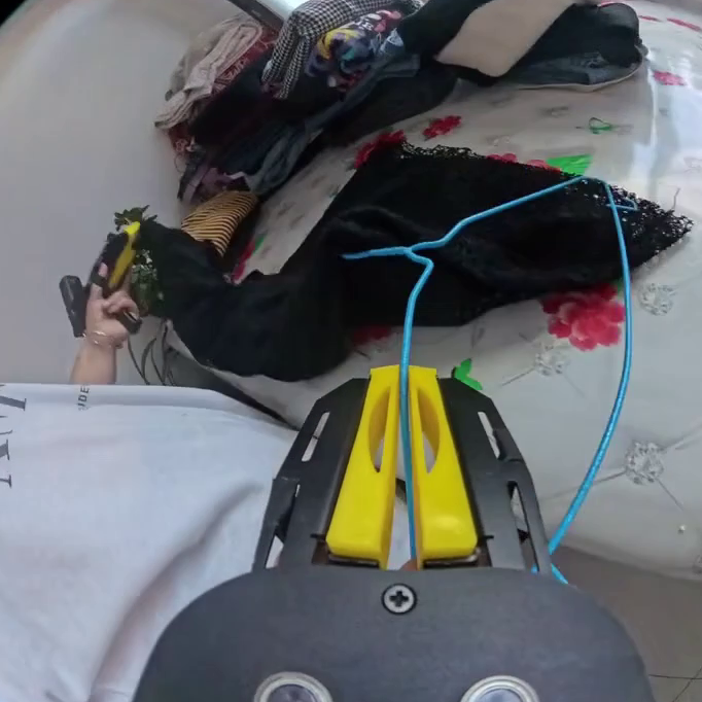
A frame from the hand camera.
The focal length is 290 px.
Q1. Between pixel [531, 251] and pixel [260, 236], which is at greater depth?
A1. pixel [260, 236]

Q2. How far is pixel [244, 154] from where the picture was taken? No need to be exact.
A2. 86 cm

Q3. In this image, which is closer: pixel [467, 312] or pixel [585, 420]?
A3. pixel [585, 420]

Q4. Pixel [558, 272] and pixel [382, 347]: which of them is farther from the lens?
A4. pixel [382, 347]

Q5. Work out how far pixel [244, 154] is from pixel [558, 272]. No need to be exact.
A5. 104 cm

